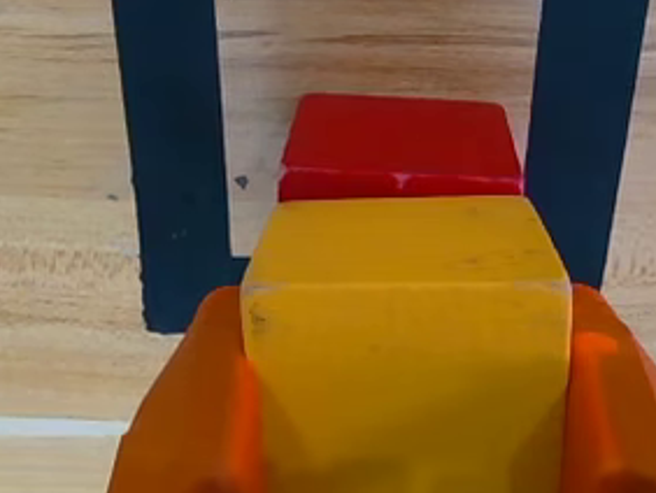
depth of the yellow cube at (408, 343)	4.7 inches.
nearest pick (the red cube at (401, 149), point (271, 438))	Point (271, 438).
measured distance the yellow cube at (408, 343) to the black tape square at (159, 40)	3.6 inches.
point (303, 145) or the black tape square at (159, 40) in front	Point (303, 145).
closer one (point (354, 177), point (550, 282))	Point (550, 282).
point (268, 163) observed depth	7.5 inches.
point (77, 291) depth from viewpoint	8.2 inches.
point (608, 254) z-depth	7.7 inches.
